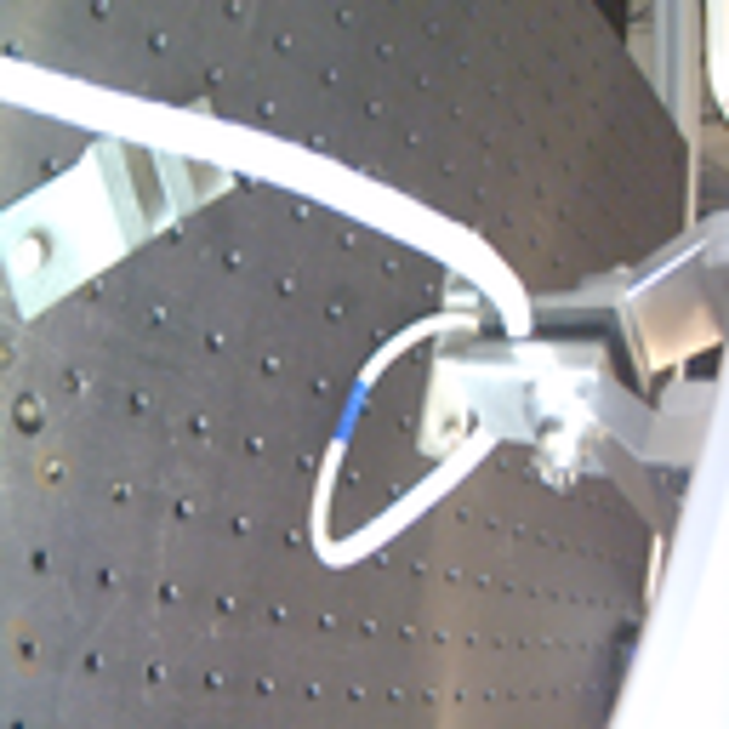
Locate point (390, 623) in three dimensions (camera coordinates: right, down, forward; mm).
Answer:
(14, 95, 291)

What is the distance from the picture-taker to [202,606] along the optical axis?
0.763 feet

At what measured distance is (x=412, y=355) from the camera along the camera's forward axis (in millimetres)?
296

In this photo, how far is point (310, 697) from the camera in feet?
0.867

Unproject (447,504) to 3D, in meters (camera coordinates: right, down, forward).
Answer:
(0.045, 0.053, 0.313)

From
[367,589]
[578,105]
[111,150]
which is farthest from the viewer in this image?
[578,105]

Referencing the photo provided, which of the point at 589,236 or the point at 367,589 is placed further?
the point at 589,236

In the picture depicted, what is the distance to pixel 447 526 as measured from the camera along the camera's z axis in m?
0.313

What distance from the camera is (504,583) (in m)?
0.344

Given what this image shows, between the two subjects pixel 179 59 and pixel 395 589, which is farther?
pixel 395 589

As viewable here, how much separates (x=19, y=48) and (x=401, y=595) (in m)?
0.249

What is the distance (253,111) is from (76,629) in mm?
170

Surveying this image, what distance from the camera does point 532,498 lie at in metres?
0.358

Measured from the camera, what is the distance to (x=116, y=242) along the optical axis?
0.206 metres

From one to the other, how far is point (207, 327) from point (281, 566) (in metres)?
0.083

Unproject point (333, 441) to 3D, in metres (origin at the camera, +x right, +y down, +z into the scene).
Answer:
(-0.012, 0.024, 0.265)

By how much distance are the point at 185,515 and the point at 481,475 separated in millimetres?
169

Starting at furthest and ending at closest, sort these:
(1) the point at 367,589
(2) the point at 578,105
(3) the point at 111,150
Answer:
(2) the point at 578,105 > (1) the point at 367,589 > (3) the point at 111,150

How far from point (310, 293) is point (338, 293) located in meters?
0.015

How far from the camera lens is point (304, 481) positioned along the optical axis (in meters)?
0.260

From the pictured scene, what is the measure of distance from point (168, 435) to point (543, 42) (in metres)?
0.296

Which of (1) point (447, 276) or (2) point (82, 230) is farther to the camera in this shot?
(1) point (447, 276)

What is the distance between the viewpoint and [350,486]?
10.77 inches
